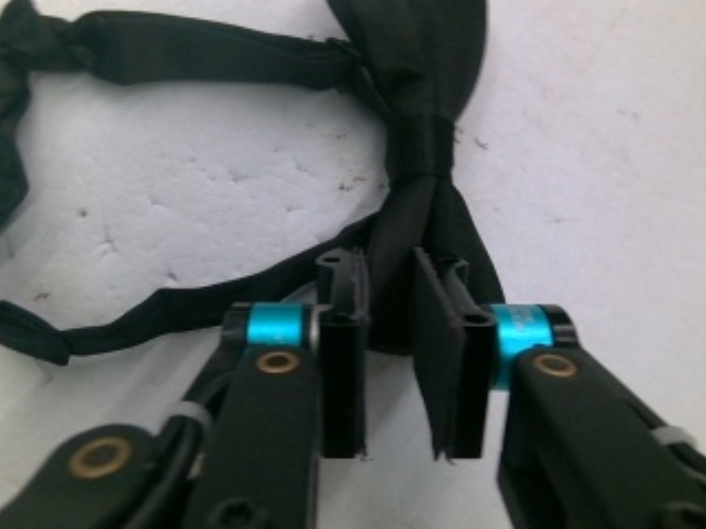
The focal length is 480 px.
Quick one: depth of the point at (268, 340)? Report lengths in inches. 2.9
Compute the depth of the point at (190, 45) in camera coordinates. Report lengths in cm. 11.4
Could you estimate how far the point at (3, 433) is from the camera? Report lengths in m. 0.098
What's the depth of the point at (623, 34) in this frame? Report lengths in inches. 6.0
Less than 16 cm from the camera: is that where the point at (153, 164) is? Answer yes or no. yes
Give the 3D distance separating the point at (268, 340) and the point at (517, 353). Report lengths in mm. 39
